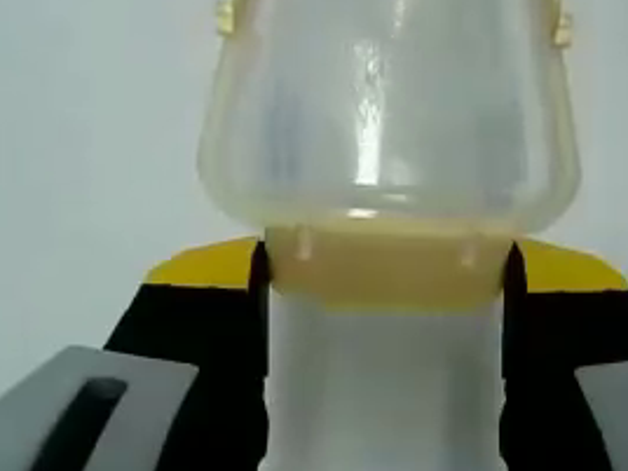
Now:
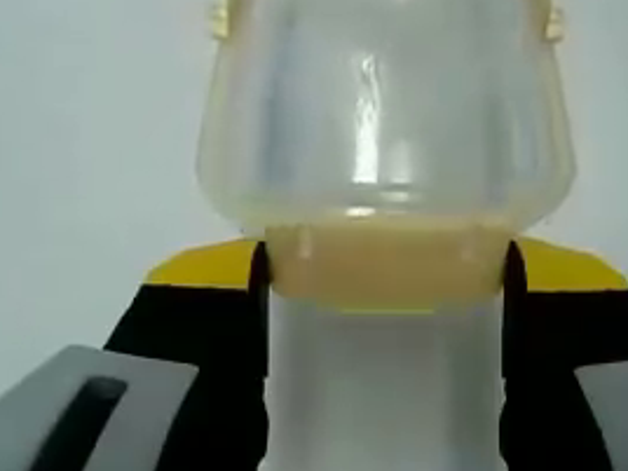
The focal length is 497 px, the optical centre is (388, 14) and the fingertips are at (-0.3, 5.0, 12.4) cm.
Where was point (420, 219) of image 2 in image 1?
[421, 222]
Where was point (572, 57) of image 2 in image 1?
[580, 63]
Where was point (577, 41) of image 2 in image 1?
[585, 47]
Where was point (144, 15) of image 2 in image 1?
[152, 19]
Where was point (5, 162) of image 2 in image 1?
[16, 158]
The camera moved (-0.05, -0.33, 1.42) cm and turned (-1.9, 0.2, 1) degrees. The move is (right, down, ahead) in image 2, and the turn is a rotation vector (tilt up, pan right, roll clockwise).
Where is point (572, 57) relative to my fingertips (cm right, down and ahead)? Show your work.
Match in image 1: (580, 63)
Lens distortion: too large to triangulate
Depth by eye ≈ 24.5 cm
Right of the camera ≈ 9.6 cm
Down from the camera ≈ 2.2 cm
Offset = (right, down, depth) - fingertips = (9.6, 2.2, 24.5) - (-0.3, 5.0, 12.4) = (9.9, -2.8, 12.1) cm
Between the fingers? no
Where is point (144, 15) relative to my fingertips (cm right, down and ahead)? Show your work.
Match in image 1: (152, 19)
Lens distortion: too large to triangulate
Depth by eye ≈ 26.9 cm
Right of the camera ≈ -14.5 cm
Down from the camera ≈ 0.1 cm
Offset = (right, down, depth) - fingertips = (-14.5, 0.1, 26.9) - (-0.3, 5.0, 12.4) = (-14.2, -4.9, 14.5) cm
Between the fingers? no
